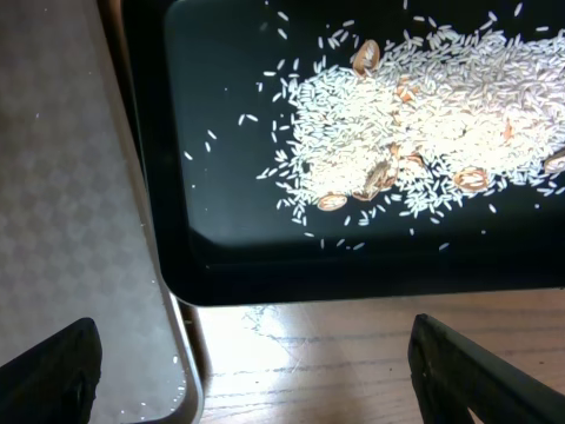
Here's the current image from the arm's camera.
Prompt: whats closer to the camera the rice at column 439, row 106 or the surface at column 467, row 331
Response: rice at column 439, row 106

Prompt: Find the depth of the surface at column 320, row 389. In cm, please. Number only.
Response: 28.0

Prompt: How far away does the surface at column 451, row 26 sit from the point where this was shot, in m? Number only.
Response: 0.222

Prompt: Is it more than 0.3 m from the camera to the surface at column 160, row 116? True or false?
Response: False.

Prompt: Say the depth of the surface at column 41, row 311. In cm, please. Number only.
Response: 25.9

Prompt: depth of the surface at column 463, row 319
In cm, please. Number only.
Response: 26.8

